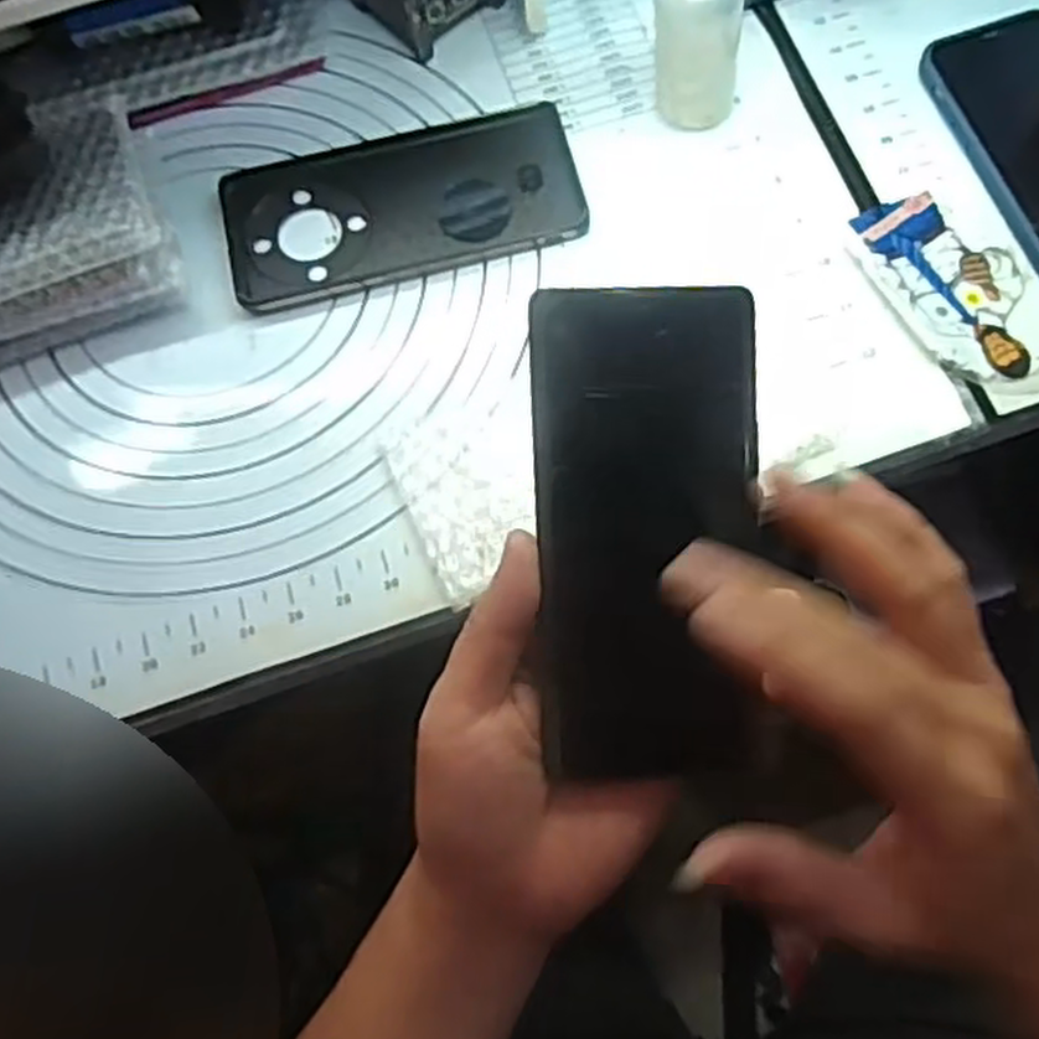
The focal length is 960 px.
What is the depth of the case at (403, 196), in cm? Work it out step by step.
Opposite edges: (228, 254), (577, 168)
Physical size ~ 17.0 cm
Size in pixels = sqrt((577 - 228)**2 + (254 - 168)**2) = 359 px
Depth = focal length * physical size / size in pixels = 960 * 17.0 / 359 = 45.5 cm
